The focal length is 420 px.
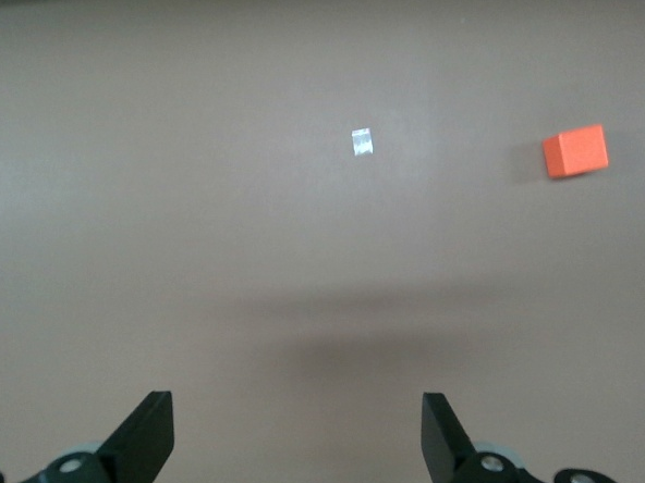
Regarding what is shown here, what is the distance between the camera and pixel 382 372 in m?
0.574

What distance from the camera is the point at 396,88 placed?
21.49 inches

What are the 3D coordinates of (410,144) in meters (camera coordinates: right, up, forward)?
(0.114, 0.127, 0.549)

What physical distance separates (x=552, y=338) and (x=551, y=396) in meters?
0.078

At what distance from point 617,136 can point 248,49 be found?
19.14 inches

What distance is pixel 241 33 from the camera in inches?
22.07

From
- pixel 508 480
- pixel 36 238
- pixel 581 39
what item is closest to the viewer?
pixel 508 480

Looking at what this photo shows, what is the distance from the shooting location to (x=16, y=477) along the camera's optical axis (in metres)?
0.642

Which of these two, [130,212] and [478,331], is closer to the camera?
[478,331]

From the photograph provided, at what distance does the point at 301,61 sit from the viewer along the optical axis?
556 millimetres

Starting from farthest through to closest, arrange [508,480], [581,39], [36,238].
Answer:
[36,238] → [581,39] → [508,480]

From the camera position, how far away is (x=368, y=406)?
0.580 m

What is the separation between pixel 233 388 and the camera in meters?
0.597

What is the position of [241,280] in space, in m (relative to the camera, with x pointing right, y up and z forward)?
(-0.112, -0.054, 0.585)

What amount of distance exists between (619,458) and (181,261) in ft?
2.118

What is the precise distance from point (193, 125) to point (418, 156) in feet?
1.006

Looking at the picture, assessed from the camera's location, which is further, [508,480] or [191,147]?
[191,147]

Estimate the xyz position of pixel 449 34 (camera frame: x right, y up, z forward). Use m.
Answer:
(0.162, 0.265, 0.534)

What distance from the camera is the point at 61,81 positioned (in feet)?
1.937

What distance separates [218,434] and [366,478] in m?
0.219

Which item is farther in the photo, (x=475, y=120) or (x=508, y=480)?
(x=475, y=120)

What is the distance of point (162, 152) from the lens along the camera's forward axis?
58.3 centimetres

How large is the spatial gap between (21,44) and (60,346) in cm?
43.6
